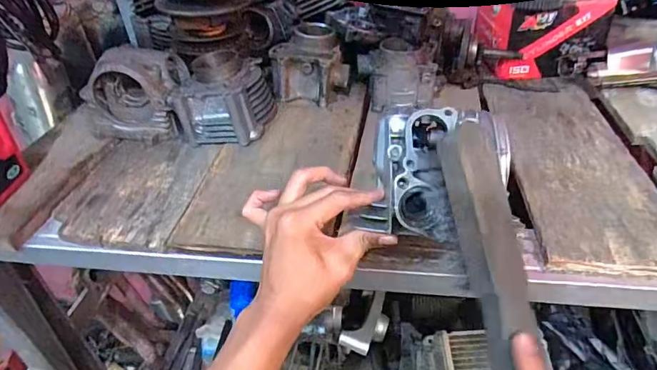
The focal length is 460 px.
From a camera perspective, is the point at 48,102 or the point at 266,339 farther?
the point at 48,102

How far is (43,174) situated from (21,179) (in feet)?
0.078

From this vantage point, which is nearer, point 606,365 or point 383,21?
point 383,21

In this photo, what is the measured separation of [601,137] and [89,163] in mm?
660

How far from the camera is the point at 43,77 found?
80.3cm

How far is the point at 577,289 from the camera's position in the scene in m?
0.440

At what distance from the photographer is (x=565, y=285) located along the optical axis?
1.443 feet

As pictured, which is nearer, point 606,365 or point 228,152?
point 228,152

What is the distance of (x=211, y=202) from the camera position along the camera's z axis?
51.5 cm

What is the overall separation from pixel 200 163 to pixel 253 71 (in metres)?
0.146

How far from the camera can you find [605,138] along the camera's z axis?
595mm

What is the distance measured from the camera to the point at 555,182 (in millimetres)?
528

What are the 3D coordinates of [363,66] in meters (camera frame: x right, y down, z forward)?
(0.053, -0.182, 0.705)

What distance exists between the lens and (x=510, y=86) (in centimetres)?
73.1

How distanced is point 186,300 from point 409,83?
0.782 meters

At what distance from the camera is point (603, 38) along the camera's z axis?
0.718m

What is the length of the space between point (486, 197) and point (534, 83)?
0.511 metres

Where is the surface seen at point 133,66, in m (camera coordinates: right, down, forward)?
(-0.247, -0.149, 0.579)

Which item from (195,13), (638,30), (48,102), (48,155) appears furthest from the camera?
(48,102)

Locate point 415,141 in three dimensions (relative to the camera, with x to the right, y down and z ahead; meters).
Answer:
(0.074, -0.038, 0.391)

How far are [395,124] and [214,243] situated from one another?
0.223 m

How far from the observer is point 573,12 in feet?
2.294

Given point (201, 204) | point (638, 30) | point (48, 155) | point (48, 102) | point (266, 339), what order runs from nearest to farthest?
point (266, 339)
point (201, 204)
point (48, 155)
point (638, 30)
point (48, 102)
